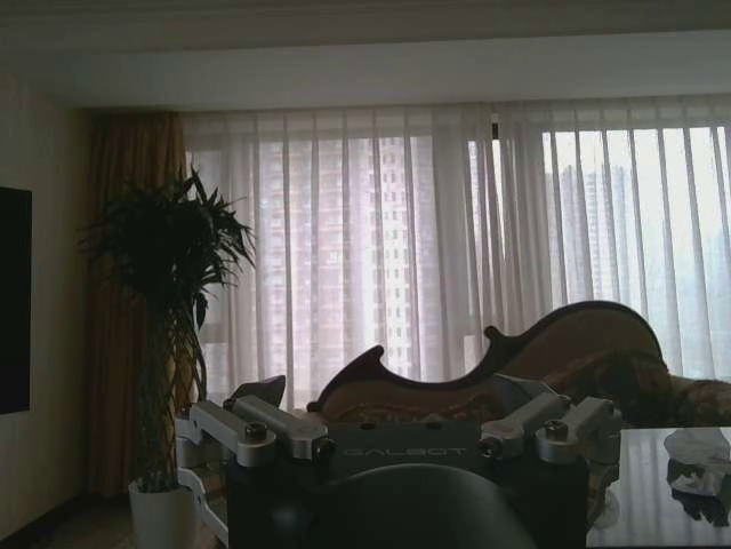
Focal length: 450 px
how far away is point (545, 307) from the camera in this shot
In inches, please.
108
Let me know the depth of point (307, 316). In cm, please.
276
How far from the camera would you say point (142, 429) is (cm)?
199
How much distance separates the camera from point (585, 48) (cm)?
207
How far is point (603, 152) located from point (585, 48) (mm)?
953
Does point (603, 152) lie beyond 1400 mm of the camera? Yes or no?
yes
